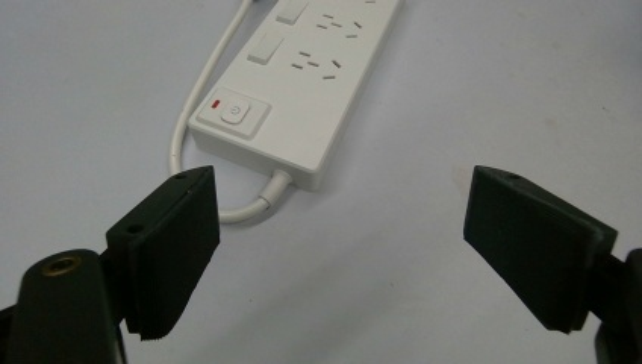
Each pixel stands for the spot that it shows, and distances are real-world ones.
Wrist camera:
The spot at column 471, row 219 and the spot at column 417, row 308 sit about 3.7 in from each other.
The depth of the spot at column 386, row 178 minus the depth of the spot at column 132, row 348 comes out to 1.9 in.
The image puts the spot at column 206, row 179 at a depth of 3.7 in.
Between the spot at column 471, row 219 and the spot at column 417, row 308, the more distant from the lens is the spot at column 417, row 308.
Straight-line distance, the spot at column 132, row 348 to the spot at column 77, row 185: 4.1 in.
